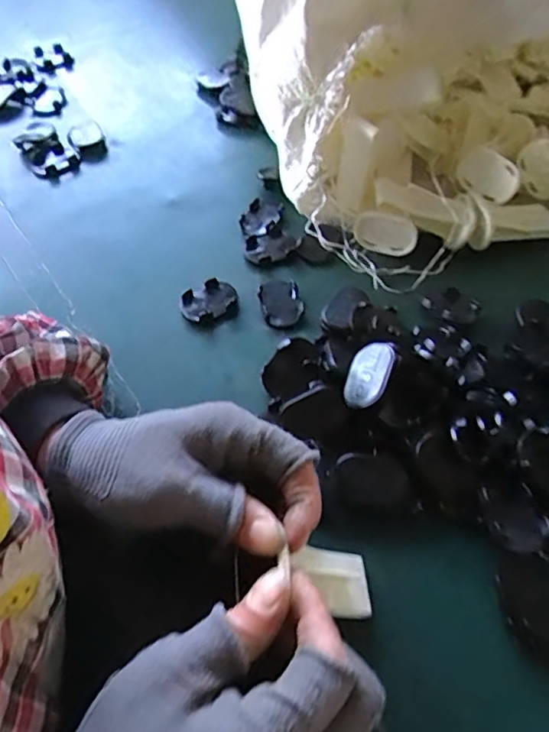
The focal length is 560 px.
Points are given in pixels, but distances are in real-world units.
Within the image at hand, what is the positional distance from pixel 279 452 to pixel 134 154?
0.372m

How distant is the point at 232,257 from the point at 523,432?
0.245 meters

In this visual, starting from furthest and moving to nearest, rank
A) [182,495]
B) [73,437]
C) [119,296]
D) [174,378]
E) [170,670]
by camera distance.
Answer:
[119,296]
[174,378]
[73,437]
[182,495]
[170,670]

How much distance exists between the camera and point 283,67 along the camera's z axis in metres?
0.414

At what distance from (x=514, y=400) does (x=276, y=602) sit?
208 millimetres

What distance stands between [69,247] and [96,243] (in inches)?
0.84

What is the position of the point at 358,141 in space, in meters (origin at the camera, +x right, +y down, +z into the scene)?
(0.062, -0.166, 0.415)

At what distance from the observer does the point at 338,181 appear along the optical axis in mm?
448

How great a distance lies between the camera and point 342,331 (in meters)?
0.386

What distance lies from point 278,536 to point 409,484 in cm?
10.7

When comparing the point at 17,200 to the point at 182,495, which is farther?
the point at 17,200

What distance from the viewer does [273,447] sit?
0.858ft

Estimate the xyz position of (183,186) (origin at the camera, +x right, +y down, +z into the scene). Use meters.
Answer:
(-0.080, -0.159, 0.497)

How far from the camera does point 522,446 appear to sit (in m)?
0.323

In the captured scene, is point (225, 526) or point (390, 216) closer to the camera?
point (225, 526)

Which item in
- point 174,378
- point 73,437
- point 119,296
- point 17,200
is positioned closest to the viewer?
point 73,437

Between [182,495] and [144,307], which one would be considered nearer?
[182,495]

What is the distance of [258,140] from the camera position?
1.720 feet

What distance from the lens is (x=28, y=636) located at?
210 mm

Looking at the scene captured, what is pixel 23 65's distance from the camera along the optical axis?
24.06 inches

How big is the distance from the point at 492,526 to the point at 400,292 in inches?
7.42

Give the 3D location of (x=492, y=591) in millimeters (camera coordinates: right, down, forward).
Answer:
(112, 115, 288)

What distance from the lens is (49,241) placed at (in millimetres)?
459
